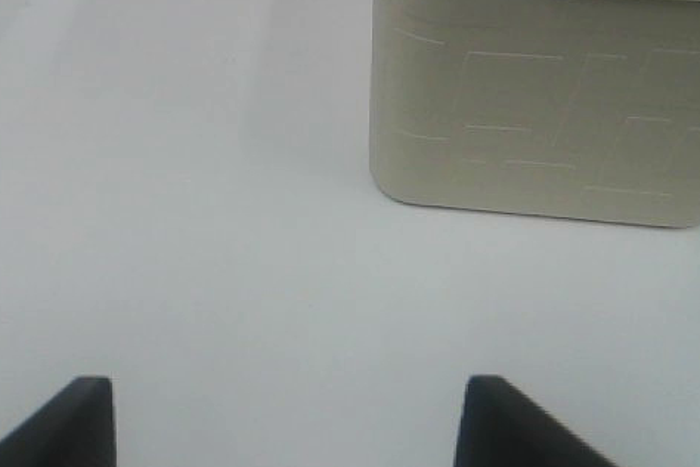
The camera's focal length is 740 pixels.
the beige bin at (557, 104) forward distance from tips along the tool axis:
11.3 inches.
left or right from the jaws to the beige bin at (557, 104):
Right.
